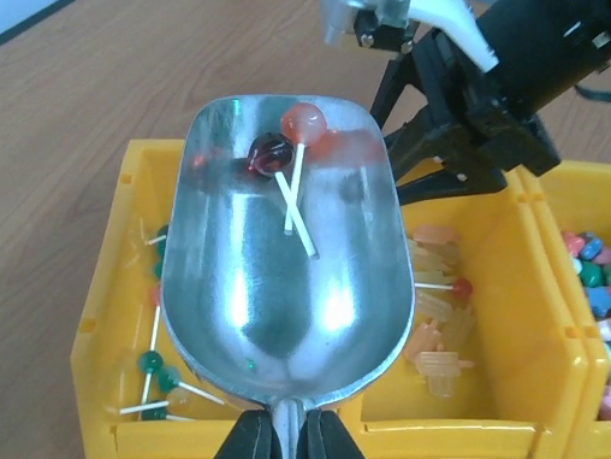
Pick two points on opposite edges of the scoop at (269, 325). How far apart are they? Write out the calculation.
Actual span ≈ 5.3 cm
Opposite edges: (166, 325), (410, 325)
Span in pixels = 410 - 166 = 244 px
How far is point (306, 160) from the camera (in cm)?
13.3
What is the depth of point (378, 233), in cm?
11.9
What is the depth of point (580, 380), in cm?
22.7
